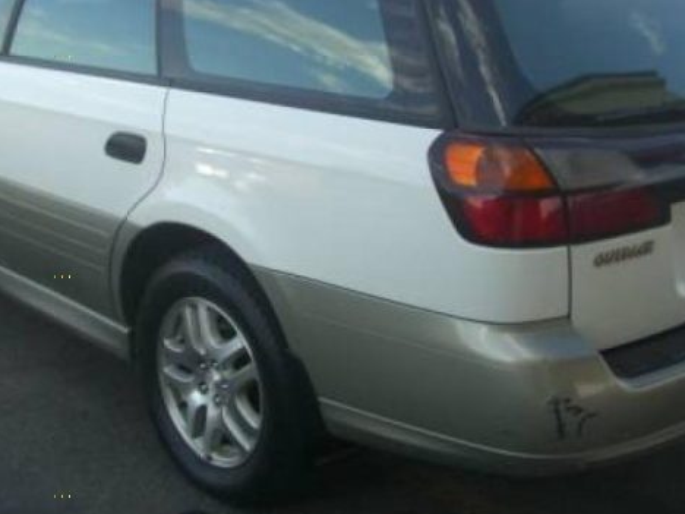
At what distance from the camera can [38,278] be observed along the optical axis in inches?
174

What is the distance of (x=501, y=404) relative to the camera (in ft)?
10.0

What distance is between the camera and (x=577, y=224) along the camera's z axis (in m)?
3.05

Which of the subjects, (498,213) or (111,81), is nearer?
(498,213)

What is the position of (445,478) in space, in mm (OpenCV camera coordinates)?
(320, 683, 4032)

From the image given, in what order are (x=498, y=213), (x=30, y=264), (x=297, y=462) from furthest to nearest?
1. (x=30, y=264)
2. (x=297, y=462)
3. (x=498, y=213)

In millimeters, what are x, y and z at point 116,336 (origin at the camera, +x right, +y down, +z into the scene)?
(-721, 251, 4134)

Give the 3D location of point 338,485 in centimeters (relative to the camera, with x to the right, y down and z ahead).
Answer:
(-1, 69, 393)

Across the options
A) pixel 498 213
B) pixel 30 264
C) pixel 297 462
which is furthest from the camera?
pixel 30 264

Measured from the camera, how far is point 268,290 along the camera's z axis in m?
3.45

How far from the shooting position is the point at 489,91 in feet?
10.3

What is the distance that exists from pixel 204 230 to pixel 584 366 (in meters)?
1.14

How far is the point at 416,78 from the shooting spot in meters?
3.23

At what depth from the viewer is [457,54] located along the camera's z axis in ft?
10.4

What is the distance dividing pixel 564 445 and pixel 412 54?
103cm

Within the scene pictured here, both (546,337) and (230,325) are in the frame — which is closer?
(546,337)

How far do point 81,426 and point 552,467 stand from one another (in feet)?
6.05

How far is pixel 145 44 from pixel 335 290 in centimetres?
115

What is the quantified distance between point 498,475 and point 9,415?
1.96 m

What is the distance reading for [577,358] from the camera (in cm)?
305

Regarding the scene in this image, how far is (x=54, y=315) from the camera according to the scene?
14.4 feet

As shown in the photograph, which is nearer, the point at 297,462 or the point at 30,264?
the point at 297,462

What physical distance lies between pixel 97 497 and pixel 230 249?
0.90 metres
